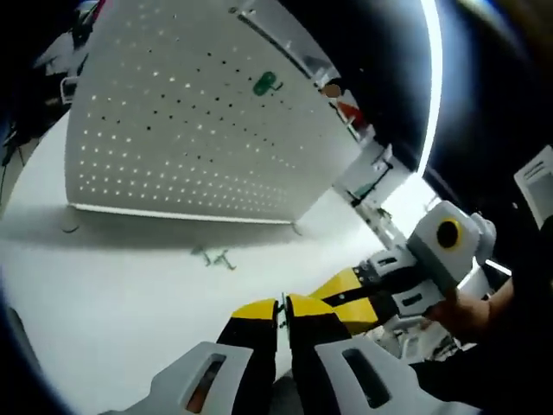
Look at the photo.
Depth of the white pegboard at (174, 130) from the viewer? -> 22.1 cm
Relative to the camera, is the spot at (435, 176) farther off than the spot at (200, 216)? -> Yes
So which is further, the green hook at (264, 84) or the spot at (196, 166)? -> The spot at (196, 166)
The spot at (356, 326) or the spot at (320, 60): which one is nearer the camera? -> The spot at (356, 326)
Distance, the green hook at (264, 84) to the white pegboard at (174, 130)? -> 15.6 cm
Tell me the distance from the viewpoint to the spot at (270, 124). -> 31.0 cm
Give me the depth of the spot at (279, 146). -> 36.7 cm
